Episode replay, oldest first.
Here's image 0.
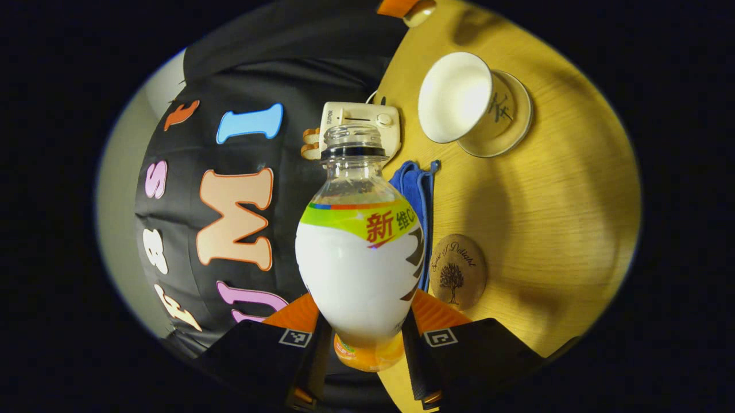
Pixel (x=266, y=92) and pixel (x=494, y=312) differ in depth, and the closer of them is pixel (x=494, y=312).
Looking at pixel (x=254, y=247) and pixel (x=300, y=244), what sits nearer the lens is pixel (x=300, y=244).
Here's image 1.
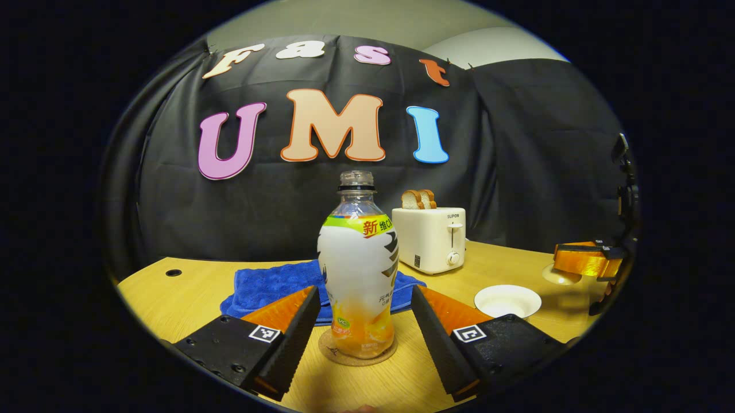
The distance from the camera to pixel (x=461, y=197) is 33 inches.
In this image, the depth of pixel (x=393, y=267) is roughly 5 inches.
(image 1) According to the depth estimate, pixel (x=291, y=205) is 24 inches from the camera.
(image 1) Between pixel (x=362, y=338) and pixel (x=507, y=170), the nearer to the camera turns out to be pixel (x=362, y=338).
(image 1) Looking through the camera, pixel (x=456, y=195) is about 32 inches away.
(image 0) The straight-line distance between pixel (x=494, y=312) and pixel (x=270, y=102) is 37 inches.
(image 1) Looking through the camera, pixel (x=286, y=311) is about 4 inches away.
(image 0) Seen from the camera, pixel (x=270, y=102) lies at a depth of 23 inches.
